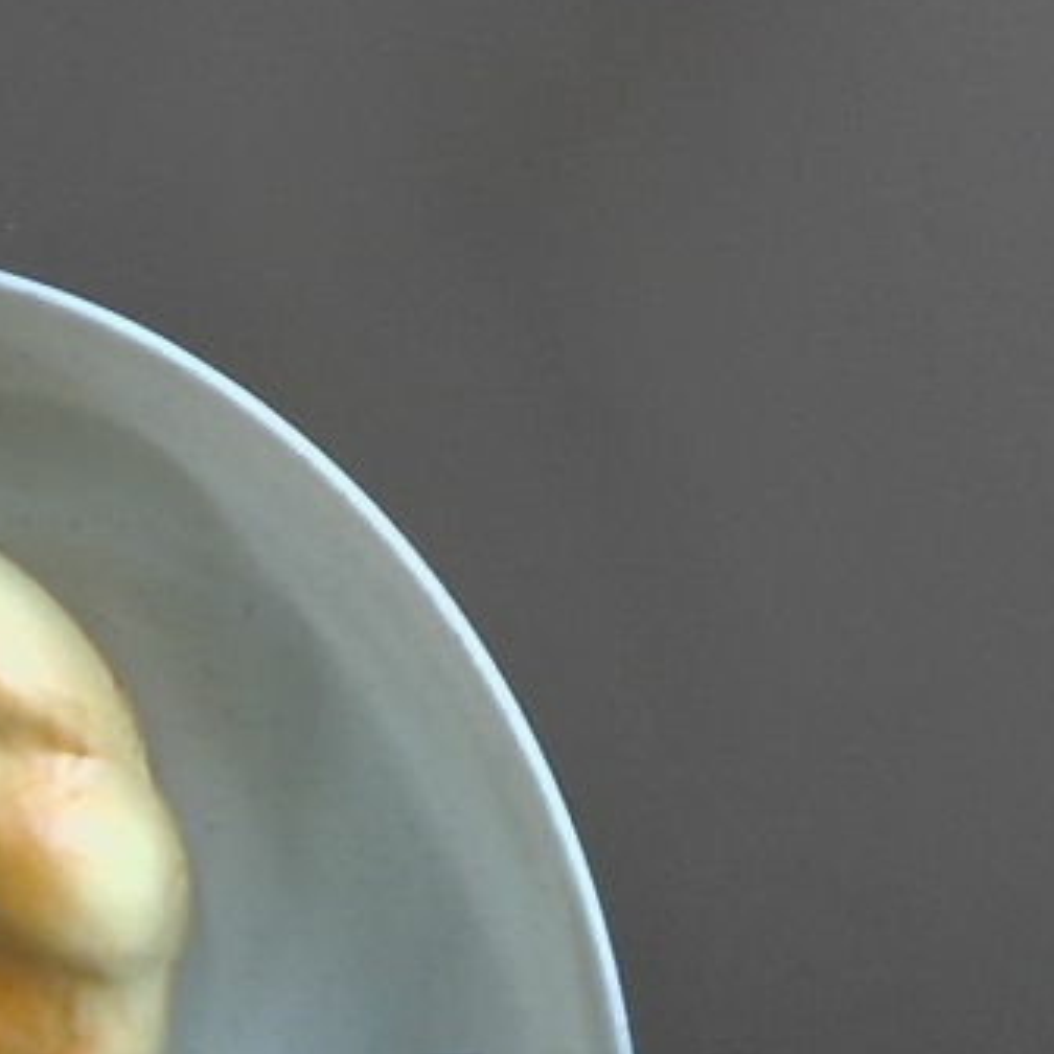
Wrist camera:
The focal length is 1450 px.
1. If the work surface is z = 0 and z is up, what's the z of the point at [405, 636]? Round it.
19 centimeters.
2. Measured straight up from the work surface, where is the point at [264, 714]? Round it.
19 centimeters.
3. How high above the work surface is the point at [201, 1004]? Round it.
18 centimeters.
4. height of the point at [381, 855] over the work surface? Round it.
18 centimeters.
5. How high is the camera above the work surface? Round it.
36 centimeters.
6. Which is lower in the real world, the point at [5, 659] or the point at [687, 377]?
The point at [687, 377].
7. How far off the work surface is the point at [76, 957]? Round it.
21 centimeters.
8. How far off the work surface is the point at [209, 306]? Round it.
0 centimeters.
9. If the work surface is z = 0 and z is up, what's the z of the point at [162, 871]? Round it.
20 centimeters.
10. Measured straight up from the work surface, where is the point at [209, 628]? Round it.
19 centimeters.
